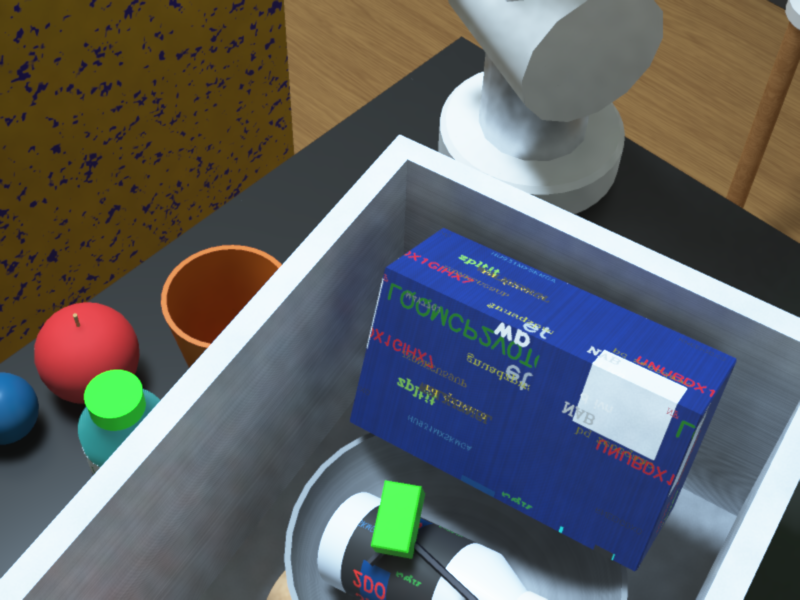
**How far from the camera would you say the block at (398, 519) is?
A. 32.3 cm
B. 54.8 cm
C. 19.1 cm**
B

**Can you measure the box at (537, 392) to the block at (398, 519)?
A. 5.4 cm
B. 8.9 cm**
B

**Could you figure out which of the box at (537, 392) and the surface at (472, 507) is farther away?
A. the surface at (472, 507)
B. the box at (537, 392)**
A

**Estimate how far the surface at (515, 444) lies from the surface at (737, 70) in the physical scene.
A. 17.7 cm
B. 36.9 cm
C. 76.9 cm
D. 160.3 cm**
D

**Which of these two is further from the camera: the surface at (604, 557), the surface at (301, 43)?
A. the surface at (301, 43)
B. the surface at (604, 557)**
A

